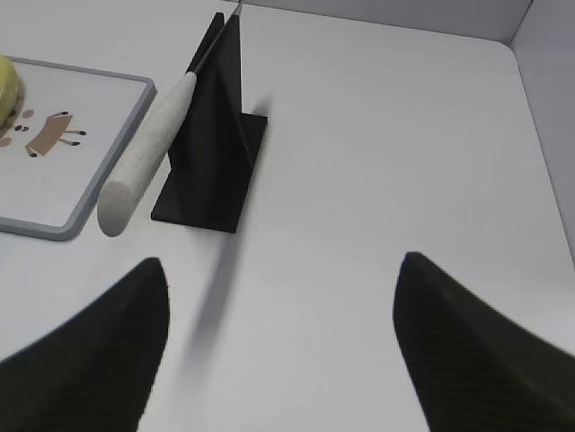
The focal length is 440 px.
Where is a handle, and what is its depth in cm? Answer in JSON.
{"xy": [130, 177], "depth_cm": 24.5}
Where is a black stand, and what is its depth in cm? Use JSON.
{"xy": [214, 148], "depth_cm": 39.2}
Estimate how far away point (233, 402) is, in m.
0.314
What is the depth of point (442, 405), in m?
0.093
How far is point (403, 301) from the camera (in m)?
0.115
